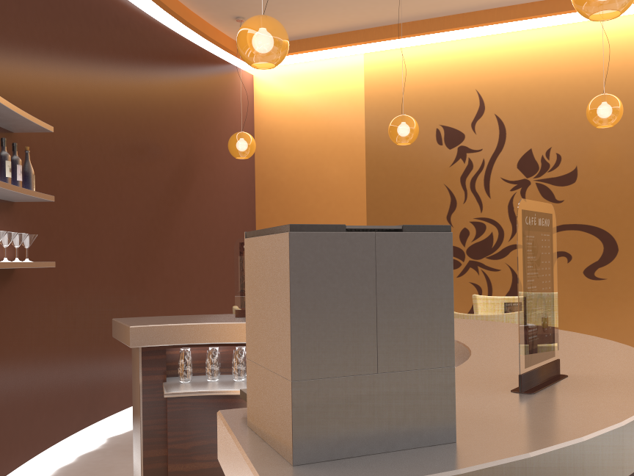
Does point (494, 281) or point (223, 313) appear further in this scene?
point (223, 313)

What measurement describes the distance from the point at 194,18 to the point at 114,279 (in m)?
2.96

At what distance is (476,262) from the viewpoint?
7260 mm

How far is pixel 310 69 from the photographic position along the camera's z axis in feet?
26.8

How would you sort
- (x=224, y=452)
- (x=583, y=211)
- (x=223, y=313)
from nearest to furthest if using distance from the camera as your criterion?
1. (x=224, y=452)
2. (x=583, y=211)
3. (x=223, y=313)

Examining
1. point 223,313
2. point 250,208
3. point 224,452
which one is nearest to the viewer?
point 224,452

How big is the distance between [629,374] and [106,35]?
5.30m

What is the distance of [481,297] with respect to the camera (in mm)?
6624

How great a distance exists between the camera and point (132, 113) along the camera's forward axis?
6.08 meters

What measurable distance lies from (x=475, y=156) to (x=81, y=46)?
166 inches

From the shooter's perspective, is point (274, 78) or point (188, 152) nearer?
point (188, 152)

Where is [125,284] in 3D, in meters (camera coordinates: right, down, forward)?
(-1.71, 0.42, 5.86)

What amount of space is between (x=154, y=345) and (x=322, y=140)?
536 centimetres

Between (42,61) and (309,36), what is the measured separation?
3.65 metres

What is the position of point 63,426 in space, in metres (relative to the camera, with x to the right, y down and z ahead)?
(-1.87, 1.39, 4.83)

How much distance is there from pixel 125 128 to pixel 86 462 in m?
2.90

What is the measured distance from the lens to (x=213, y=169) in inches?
297

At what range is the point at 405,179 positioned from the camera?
763 cm

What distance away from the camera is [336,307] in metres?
0.94

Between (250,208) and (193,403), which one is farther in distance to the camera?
(250,208)

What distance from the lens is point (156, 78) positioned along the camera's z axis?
652cm

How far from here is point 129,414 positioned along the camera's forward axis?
6.02 metres

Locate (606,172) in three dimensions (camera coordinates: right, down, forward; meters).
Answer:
(3.03, -0.68, 6.74)
